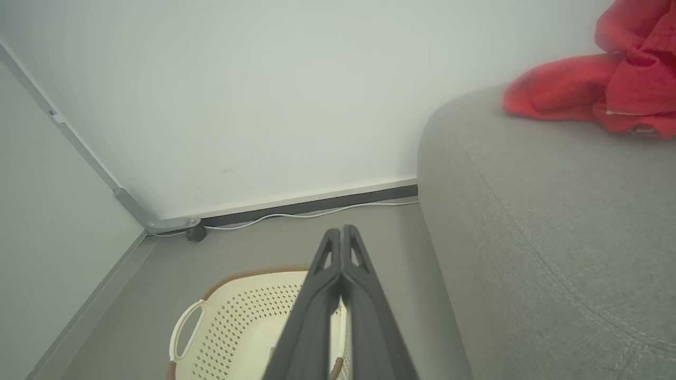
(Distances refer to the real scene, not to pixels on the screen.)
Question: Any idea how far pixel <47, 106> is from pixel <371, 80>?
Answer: approximately 878 millimeters

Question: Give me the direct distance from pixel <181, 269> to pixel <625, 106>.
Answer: approximately 1026 millimeters

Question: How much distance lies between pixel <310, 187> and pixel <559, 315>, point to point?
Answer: approximately 734 millimeters

